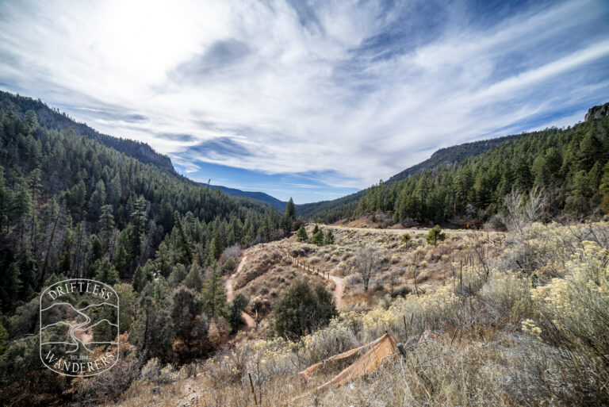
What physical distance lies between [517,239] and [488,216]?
1789 inches

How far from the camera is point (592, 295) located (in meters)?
2.25

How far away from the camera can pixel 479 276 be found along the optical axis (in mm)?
6586

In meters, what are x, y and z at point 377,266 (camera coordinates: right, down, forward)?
(6.19, 5.29, 18.53)

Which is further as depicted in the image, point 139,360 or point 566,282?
point 139,360

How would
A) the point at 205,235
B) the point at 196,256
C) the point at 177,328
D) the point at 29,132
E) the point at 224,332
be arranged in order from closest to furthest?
the point at 177,328 < the point at 224,332 < the point at 196,256 < the point at 205,235 < the point at 29,132

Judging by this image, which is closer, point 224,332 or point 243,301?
point 224,332

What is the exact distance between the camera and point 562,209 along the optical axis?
3238 centimetres

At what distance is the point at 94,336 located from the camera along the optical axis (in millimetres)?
15844

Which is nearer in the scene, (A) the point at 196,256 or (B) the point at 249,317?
(B) the point at 249,317

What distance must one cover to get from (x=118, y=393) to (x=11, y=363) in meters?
9.64

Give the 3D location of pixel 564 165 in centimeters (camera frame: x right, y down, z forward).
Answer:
(5087, -746, 4300)

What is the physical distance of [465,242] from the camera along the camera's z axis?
1725 cm

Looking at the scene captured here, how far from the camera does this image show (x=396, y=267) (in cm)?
1742

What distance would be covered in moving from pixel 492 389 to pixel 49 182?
111 meters

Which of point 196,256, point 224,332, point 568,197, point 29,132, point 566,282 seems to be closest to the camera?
point 566,282

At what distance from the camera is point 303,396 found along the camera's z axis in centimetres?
284

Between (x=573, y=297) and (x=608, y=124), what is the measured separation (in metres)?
106

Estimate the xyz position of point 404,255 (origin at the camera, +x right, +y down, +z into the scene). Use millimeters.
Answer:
(9180, 4828, 20250)

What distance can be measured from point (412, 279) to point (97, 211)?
96.2 metres

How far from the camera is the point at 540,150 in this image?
64.3 metres

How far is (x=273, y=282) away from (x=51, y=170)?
9961cm

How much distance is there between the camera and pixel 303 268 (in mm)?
25516
